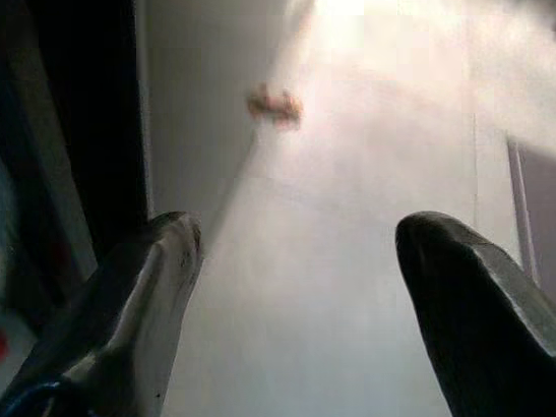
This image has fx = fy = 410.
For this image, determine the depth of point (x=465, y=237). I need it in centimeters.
8.2
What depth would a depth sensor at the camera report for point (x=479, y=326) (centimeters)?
7.1
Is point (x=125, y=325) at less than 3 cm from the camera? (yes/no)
No.
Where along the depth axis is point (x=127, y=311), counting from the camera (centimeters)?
6.2
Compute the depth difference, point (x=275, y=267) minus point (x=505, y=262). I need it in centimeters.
79.4
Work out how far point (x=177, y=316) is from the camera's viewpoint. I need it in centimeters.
8.8
